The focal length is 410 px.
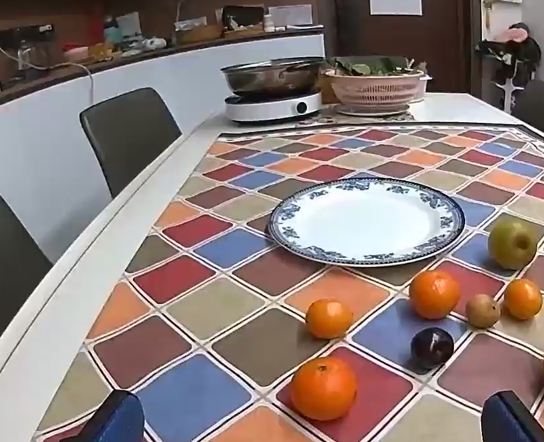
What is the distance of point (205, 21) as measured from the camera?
2211 mm

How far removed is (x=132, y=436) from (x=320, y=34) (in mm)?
2188

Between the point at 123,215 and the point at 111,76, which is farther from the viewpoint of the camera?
the point at 111,76

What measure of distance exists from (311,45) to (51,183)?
1456mm

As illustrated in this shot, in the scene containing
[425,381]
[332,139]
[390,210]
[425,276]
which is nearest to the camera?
[425,381]

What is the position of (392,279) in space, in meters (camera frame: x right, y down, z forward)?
(0.109, 0.052, 0.358)

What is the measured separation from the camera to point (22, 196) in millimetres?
1030

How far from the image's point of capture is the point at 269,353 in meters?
0.294

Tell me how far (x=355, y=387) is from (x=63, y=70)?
5.074 ft

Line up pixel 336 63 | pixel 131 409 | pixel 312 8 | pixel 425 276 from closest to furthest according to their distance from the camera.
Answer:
pixel 131 409, pixel 425 276, pixel 336 63, pixel 312 8

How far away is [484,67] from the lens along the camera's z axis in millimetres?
2162

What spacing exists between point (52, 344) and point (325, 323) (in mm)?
253

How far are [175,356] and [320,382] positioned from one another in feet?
0.430

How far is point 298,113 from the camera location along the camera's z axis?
96.0 cm

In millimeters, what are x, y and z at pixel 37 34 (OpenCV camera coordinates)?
(-1093, -893, 1538)

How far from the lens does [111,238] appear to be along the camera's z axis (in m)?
0.519

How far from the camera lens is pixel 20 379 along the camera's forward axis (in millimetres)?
293

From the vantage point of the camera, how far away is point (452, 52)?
2.329 meters

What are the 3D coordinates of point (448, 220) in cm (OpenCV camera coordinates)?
(19.3, -0.4, 42.4)

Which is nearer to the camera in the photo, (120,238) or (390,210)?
(390,210)

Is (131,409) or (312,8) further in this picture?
(312,8)

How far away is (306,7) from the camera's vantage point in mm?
2118

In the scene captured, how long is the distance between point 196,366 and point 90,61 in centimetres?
185.7
